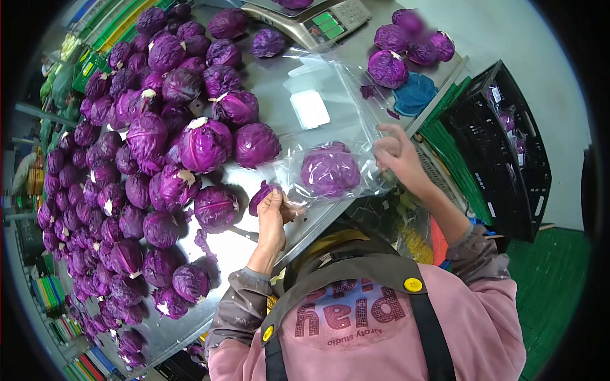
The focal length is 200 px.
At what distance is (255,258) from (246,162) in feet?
0.631

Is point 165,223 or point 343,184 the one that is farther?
point 165,223

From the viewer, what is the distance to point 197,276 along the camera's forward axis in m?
0.402

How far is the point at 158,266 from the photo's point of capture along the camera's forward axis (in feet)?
1.251

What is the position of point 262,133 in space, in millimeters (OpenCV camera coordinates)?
(-73, -123, 370)

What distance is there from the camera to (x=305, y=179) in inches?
15.11

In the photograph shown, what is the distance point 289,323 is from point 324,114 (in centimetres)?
44.7

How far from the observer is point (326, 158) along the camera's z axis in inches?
14.00

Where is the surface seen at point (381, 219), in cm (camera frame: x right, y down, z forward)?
(56.1, 16.9, 123.3)

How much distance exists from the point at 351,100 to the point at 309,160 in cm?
23.2

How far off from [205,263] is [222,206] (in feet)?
0.642

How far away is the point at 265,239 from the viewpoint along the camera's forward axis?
33.1 cm

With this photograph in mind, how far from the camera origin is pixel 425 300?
16.3 cm

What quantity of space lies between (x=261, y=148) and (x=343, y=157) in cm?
16.0

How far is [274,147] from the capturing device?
0.392 m

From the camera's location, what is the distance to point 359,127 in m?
0.463

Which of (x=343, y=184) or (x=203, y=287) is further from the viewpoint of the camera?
(x=203, y=287)

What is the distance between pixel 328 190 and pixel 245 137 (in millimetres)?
193

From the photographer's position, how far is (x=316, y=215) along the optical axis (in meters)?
0.467

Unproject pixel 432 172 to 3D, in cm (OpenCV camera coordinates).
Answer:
(65.0, -10.8, 78.1)
